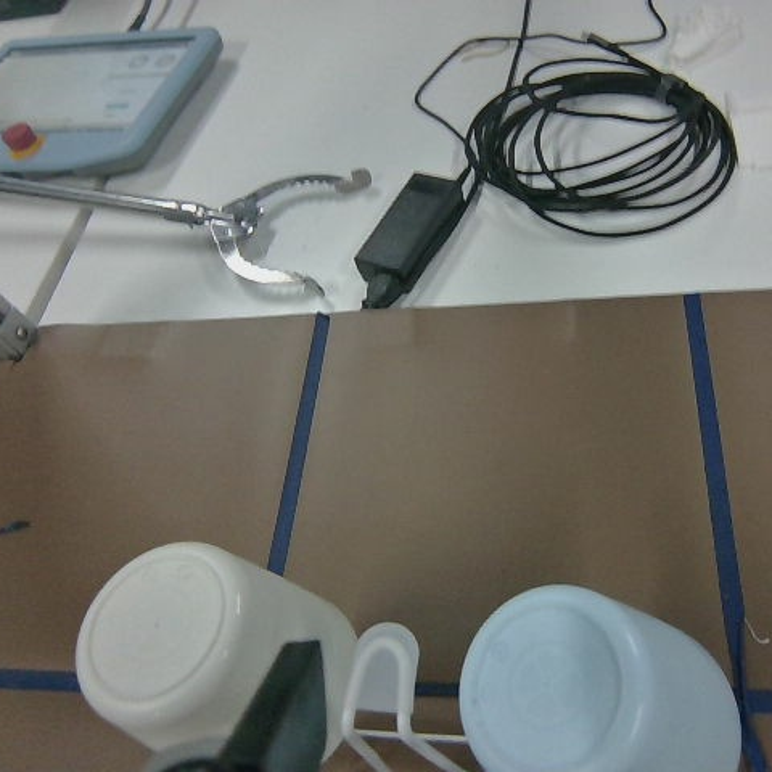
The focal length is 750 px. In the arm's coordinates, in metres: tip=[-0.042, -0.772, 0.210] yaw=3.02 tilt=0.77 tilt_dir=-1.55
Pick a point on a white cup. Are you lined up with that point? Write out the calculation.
White cup: at (187, 628)
Going straight down, the gripper lands at: (565, 712)
Offset right in the image ~ -0.110 m
Offset up in the image ~ 0.028 m
Image right, in the arm's axes = (cos(yaw), sin(yaw)) = (cos(3.02), sin(3.02)) = (-0.993, 0.121)
Image up, in the arm's axes = (-sin(yaw), cos(yaw)) = (-0.121, -0.993)
Move = offset right * image right + offset up * image up = -0.110 * (-0.993, 0.121) + 0.028 * (-0.121, -0.993) = (0.106, -0.041) m
New position = tip + move = (-0.042, -0.772) + (0.106, -0.041) = (0.064, -0.813) m
Length of the move = sqrt(0.106**2 + (-0.041)**2) = 0.114 m
Lined up (within 0.02 m)? 0.114 >= 0.02, so no
